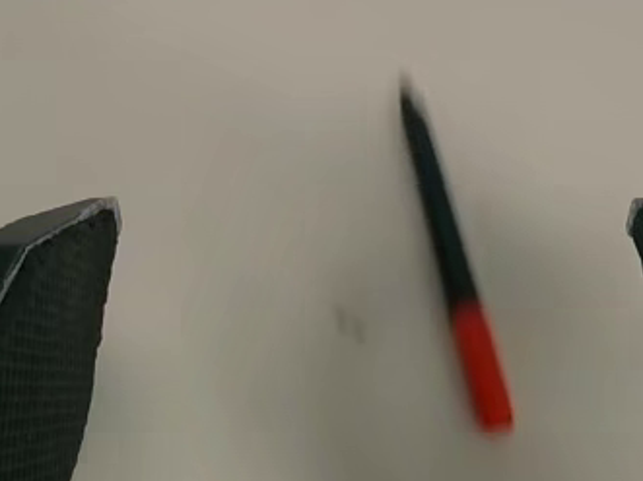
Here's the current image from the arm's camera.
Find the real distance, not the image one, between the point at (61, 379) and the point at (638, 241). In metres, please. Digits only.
0.074
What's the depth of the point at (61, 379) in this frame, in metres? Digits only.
0.082
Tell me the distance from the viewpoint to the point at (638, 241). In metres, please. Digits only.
0.104
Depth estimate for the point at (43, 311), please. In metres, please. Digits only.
0.078
